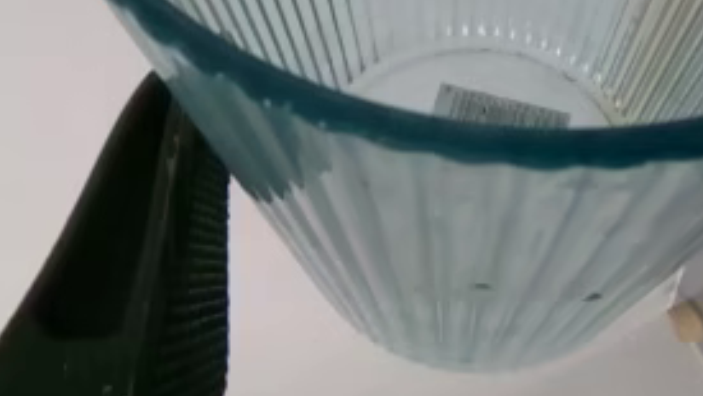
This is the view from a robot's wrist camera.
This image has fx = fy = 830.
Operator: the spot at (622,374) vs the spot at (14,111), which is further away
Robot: spot at (622,374)
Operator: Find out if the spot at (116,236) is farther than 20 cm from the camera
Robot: No
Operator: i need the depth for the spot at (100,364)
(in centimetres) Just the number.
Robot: 7.9
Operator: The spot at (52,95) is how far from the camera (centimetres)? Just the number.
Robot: 47.5
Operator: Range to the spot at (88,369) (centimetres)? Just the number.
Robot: 7.8
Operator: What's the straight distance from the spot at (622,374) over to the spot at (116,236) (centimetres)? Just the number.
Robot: 126.8
